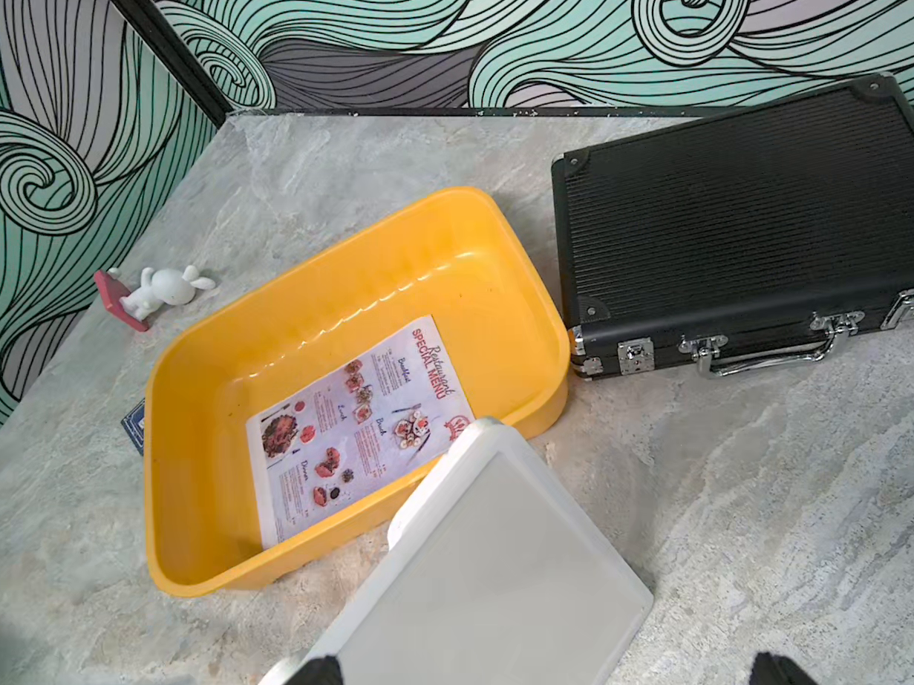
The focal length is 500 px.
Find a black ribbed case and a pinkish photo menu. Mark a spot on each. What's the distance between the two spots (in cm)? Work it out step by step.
Black ribbed case: at (757, 214), depth ≈ 39.0 cm
Pinkish photo menu: at (360, 422), depth ≈ 46.2 cm
Difference across the image ≈ 36.7 cm
Depth difference = 46.2 − 39.0 = 7.2 cm
Distance = √(difference across the image² + depth difference²) = √(36.7² + 7.2²) = 37.4 cm
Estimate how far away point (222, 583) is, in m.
0.360
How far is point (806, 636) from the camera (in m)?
0.320
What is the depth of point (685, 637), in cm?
33.4
